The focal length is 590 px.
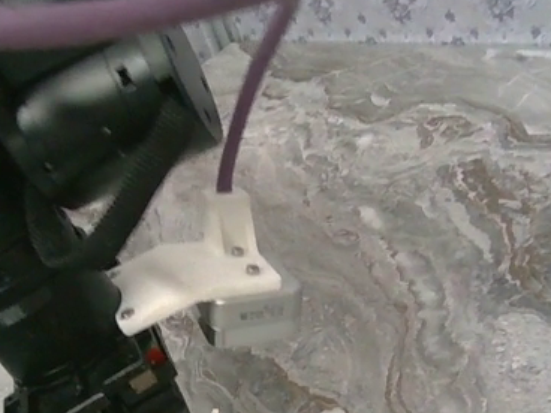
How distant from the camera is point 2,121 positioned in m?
0.171

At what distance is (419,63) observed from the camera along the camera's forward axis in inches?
24.90

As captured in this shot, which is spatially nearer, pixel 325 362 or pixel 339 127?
pixel 325 362

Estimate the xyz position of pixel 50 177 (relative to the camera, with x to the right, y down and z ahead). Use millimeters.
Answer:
(-71, -9, 178)

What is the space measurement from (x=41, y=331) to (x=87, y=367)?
2.4 cm

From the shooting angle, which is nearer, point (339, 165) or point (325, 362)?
point (325, 362)

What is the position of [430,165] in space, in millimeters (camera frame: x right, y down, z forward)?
(124, -32, 490)

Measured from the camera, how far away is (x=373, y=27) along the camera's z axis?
0.736 m

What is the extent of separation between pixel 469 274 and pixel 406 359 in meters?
0.076

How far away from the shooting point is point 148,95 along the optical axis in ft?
0.564

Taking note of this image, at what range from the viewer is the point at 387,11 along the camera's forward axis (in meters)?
0.710

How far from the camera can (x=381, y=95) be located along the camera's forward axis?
1.984 feet

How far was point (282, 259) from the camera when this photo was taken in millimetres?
455

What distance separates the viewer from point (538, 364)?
32.1 cm

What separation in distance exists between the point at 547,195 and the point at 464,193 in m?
0.054

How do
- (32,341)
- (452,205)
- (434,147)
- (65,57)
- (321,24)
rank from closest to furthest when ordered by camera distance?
(65,57) < (32,341) < (452,205) < (434,147) < (321,24)

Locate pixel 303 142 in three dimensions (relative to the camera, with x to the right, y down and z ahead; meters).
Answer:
(0.026, -0.061, 0.584)

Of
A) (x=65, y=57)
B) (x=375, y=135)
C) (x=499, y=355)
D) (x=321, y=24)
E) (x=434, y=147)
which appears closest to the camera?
(x=65, y=57)

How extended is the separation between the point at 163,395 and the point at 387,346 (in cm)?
17.5

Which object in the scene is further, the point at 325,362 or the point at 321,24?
the point at 321,24

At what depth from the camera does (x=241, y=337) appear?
249 mm

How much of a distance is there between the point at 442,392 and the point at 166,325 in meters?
0.207
